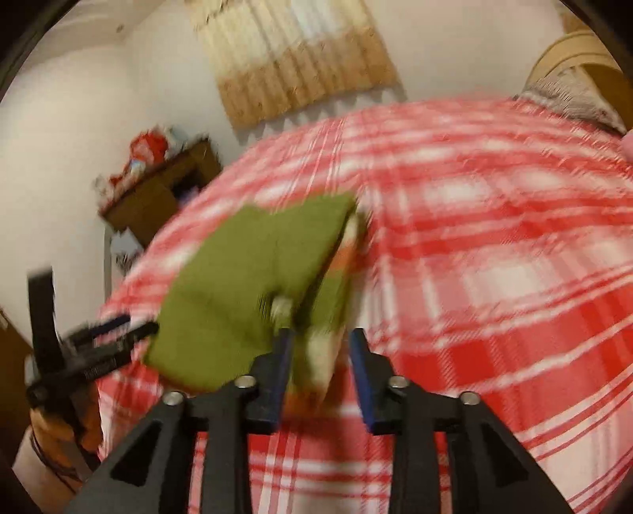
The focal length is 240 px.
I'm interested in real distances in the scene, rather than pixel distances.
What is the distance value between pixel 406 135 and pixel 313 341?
567 millimetres

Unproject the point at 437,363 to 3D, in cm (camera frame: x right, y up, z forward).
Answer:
(7.8, -6.1, 13.9)

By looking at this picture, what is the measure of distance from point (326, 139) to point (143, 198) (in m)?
1.374

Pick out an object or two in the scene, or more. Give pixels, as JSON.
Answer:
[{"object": "sweater", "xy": [245, 285]}]

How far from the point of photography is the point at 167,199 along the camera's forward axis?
1.516m

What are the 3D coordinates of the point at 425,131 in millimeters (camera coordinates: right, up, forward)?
(274, 363, 507)

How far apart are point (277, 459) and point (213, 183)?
0.876 m

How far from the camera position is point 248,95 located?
1629mm

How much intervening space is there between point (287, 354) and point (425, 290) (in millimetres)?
136

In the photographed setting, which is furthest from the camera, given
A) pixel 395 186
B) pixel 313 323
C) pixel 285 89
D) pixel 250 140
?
pixel 250 140

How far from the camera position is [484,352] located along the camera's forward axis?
0.130 m

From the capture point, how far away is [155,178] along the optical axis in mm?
1394

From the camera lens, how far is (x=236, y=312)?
0.613 feet

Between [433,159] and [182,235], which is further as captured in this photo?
[182,235]

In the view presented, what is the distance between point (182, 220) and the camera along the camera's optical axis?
58.4cm

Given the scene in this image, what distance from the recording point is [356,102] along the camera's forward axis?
5.447ft

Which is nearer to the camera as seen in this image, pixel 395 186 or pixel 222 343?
pixel 222 343

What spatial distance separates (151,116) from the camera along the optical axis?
5.663ft
